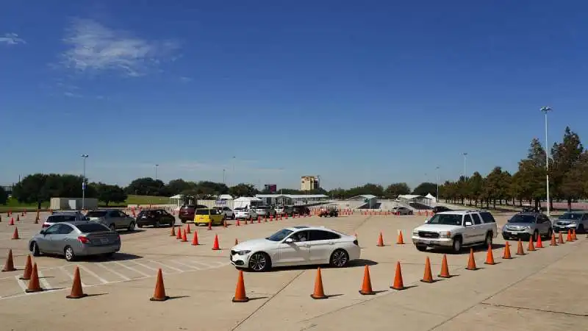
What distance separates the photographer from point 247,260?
14.6 m

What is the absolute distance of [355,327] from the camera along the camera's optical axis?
8.31 meters

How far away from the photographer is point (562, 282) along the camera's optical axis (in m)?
13.2

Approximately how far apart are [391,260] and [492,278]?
458 centimetres

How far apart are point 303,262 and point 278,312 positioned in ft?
19.2

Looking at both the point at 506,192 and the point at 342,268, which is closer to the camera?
the point at 342,268

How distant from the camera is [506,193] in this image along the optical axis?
3054 inches

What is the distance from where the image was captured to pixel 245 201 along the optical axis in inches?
2953

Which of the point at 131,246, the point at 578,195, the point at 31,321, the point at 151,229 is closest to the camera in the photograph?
the point at 31,321

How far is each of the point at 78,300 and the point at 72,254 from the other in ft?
24.7

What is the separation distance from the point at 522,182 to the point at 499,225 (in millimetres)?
27532

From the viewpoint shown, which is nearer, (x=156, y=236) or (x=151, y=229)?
(x=156, y=236)

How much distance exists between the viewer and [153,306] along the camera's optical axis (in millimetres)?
10039

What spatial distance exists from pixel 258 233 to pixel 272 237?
15233 millimetres

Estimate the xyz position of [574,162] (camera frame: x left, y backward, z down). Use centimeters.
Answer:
(-4594, -7906, -54)

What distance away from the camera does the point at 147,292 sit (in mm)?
11586

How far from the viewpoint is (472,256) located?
50.8ft

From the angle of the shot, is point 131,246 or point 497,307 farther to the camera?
point 131,246

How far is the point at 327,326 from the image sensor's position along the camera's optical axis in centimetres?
839

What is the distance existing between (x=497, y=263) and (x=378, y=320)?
390 inches

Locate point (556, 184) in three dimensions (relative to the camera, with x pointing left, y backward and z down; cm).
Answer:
(-3587, -6588, 266)

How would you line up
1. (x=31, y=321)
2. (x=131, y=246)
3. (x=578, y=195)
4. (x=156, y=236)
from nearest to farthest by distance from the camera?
(x=31, y=321) < (x=131, y=246) < (x=156, y=236) < (x=578, y=195)

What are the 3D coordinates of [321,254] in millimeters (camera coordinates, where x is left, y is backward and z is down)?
(-886, -15508, 2846)
